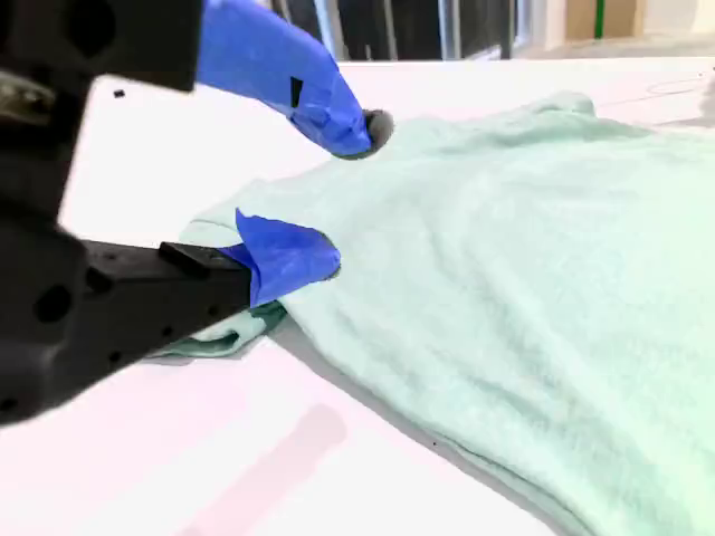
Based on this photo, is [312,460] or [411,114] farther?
[411,114]

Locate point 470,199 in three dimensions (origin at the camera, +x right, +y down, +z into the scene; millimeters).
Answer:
(43, -31, 233)

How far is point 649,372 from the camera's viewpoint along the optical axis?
13.0cm

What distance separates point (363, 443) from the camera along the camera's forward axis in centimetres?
12.7

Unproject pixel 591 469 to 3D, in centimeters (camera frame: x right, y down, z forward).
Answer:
(4.5, 5.1, 10.7)

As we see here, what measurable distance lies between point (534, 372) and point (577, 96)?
0.237 meters

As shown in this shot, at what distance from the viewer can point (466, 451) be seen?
0.386ft

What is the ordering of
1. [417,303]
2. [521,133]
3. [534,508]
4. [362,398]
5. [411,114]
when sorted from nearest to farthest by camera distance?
1. [534,508]
2. [362,398]
3. [417,303]
4. [521,133]
5. [411,114]

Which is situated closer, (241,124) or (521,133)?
(521,133)

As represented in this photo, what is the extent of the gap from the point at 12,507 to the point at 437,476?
0.351 ft

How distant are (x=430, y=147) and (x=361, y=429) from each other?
0.696 ft

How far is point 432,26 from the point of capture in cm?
166.8

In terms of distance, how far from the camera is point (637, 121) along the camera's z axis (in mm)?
305

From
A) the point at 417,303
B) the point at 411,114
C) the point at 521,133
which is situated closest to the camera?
the point at 417,303

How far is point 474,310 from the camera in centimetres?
16.1

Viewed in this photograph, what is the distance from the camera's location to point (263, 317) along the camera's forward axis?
0.579 feet

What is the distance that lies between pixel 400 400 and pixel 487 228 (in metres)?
0.103

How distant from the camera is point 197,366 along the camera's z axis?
162 millimetres

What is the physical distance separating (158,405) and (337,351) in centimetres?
5.7

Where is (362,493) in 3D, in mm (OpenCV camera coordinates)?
(-5, 61, 115)

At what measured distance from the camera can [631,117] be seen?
1.025 ft

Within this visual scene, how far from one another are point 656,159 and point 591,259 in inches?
4.16

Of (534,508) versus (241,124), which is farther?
(241,124)
